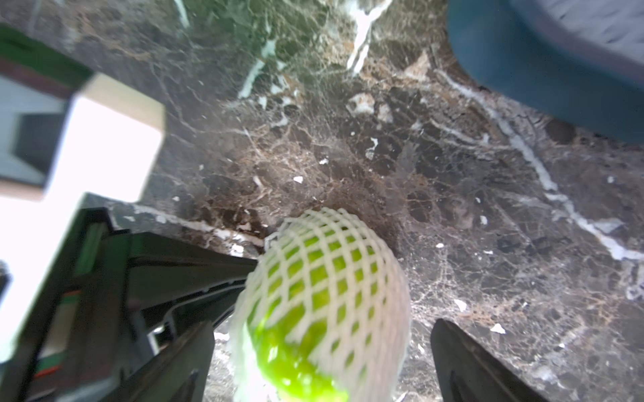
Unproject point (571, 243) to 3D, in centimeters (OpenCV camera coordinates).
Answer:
(15.1, 2.0, 13.5)

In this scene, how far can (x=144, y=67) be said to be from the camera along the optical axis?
6.06 inches

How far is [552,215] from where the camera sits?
0.439 feet

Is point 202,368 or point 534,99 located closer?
point 202,368

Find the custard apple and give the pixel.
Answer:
[295, 348]

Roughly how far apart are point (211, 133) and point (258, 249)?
0.082 metres

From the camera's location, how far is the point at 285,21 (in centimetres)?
13.7

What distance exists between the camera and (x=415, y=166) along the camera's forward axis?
14.0cm

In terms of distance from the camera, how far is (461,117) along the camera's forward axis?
0.132 m

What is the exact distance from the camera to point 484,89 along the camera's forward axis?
0.424 feet

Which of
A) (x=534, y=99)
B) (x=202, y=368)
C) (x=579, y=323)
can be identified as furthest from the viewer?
(x=579, y=323)

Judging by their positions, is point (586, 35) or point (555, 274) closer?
point (586, 35)

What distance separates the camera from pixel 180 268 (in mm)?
123

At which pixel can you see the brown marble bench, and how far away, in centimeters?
(453, 209), 14.1 centimeters

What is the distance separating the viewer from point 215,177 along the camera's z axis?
16.0 centimetres

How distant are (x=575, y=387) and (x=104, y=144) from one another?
275 mm

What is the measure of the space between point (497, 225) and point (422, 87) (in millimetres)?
91

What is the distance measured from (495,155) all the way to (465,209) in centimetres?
3.3

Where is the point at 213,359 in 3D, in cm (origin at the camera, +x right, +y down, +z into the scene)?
(-8.6, 11.7, 18.5)
